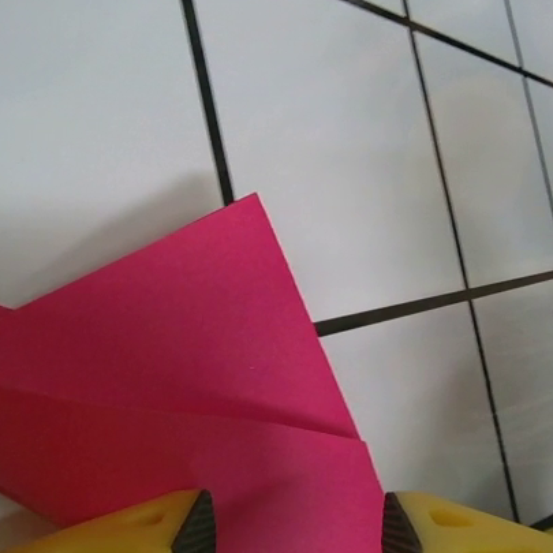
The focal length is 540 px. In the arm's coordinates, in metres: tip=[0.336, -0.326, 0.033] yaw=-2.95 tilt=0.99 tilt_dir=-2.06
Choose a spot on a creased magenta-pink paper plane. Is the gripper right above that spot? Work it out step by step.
Creased magenta-pink paper plane: at (200, 384)
Going straight down, the gripper lands at: (232, 508)
Gap right in the image ≈ -0.009 m
Gap up in the image ≈ 0.024 m
Image right, in the arm's axes = (cos(yaw), sin(yaw)) = (cos(-2.95), sin(-2.95)) = (-0.982, -0.190)
Image up, in the arm's axes = (-sin(yaw), cos(yaw)) = (0.190, -0.982)
Move = gap right × image right + gap up × image up = -0.009 × (-0.982, -0.190) + 0.024 × (0.190, -0.982) = (0.013, -0.022) m
Goal = tip + move = (0.336, -0.326) + (0.013, -0.022) = (0.349, -0.348) m
Distance to move = √(0.013² + (-0.022)²) = 0.026 m
Lined up (within 0.02 m)? 0.026 ≥ 0.02, so no
